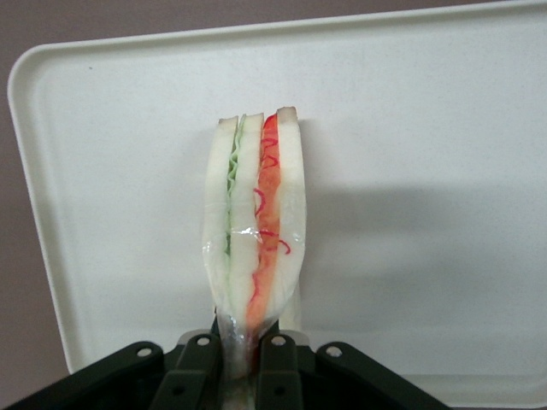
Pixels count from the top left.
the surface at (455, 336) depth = 24.1 cm
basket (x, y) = basket not found
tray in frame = true
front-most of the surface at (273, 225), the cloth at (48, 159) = not in the image
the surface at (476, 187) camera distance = 21.8 cm
